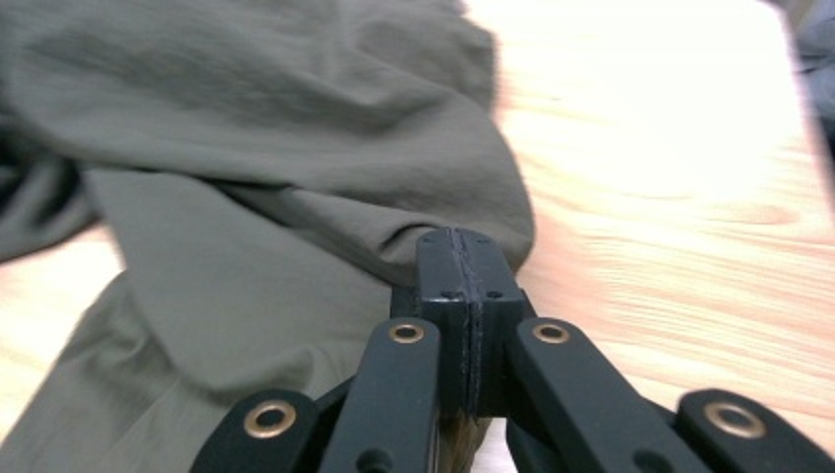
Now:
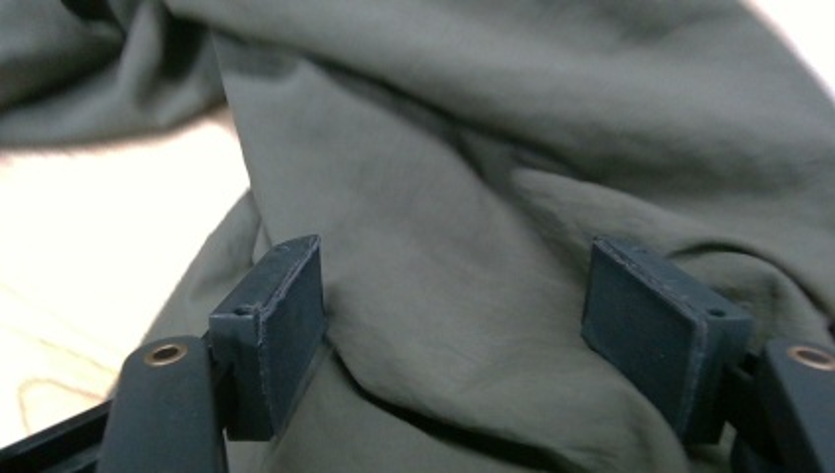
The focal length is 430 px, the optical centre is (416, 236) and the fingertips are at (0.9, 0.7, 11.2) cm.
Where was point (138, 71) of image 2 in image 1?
[35, 203]
